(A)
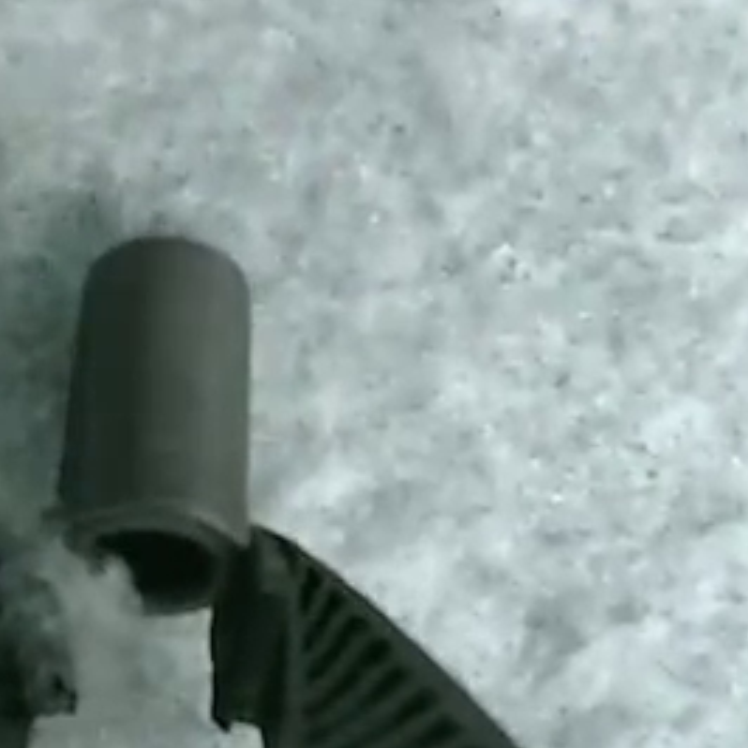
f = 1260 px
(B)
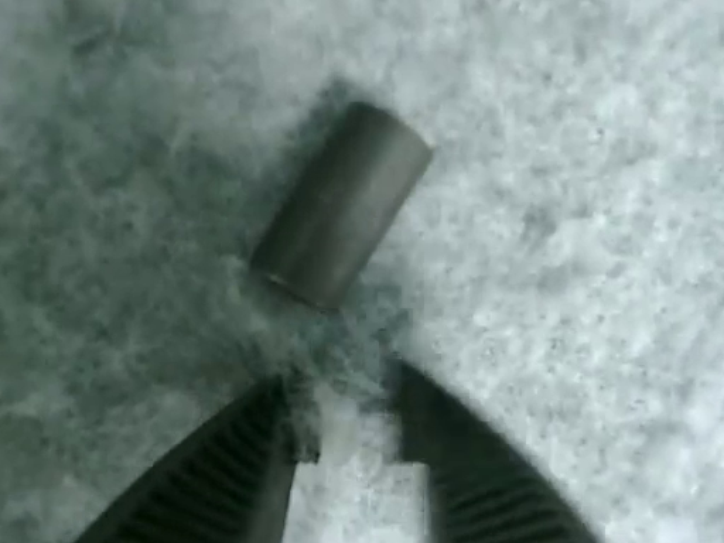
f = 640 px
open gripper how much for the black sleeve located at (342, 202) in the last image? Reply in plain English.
Maybe 1.8 cm.

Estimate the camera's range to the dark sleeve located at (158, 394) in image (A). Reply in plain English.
Roughly 11.2 cm.

